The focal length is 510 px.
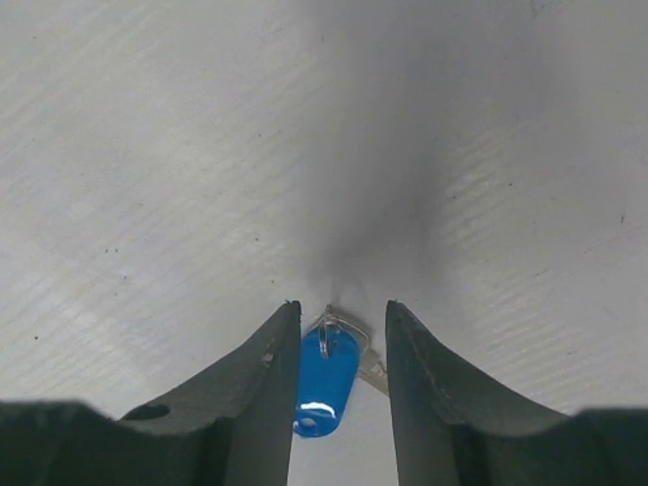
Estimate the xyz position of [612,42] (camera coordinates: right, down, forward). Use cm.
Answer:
(7.6, -5.3, 13.1)

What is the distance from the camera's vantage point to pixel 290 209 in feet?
0.517

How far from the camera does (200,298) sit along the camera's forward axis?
0.567 ft

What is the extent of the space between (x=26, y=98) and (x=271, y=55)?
7.4 cm

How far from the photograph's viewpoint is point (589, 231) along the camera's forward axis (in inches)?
5.93

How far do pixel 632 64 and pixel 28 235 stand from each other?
0.189 metres

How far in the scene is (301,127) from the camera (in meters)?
0.148

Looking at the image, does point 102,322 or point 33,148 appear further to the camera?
point 102,322

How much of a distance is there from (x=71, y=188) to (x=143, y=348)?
0.197 ft

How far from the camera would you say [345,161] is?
15.0cm

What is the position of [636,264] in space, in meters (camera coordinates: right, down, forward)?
(0.097, 0.007, 0.153)

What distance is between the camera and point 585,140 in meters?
0.141

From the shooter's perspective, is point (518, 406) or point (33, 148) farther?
point (33, 148)

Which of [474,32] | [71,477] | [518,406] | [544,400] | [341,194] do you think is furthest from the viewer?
[544,400]

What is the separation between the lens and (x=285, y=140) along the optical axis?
15.0 centimetres

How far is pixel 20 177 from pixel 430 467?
154 mm

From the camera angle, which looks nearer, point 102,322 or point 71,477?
point 71,477

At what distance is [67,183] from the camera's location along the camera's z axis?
0.530 ft

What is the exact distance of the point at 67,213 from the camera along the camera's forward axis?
166mm

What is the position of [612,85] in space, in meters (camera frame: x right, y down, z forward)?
(0.078, -0.043, 0.135)

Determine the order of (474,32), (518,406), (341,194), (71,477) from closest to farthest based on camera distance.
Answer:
(71,477), (518,406), (474,32), (341,194)

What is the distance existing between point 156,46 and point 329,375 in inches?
4.49

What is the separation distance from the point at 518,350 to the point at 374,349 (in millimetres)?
49
